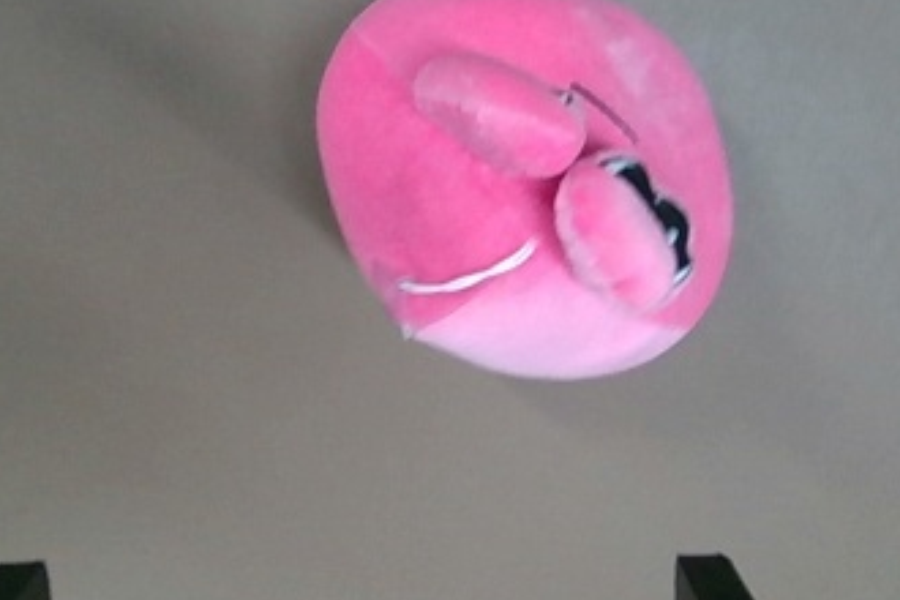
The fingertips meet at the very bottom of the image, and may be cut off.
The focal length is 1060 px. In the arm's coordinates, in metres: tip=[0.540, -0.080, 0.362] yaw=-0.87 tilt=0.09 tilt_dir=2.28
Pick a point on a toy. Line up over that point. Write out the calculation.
Toy: at (522, 154)
Where the gripper would land: (452, 282)
Offset right in the image ~ 0.026 m
Offset up in the image ~ 0.049 m
Image right, in the arm's axes = (cos(yaw), sin(yaw)) = (cos(-0.87), sin(-0.87)) = (0.645, -0.764)
Image up, in the arm's axes = (-sin(yaw), cos(yaw)) = (0.764, 0.645)
Move = offset right * image right + offset up * image up = 0.026 * (0.645, -0.764) + 0.049 * (0.764, 0.645) = (0.054, 0.012) m
New position = tip + move = (0.540, -0.080) + (0.054, 0.012) = (0.594, -0.068) m
Distance to move = sqrt(0.054**2 + 0.012**2) = 0.055 m
Lined up before the move (within 0.02 m)? 0.055 >= 0.02, so no
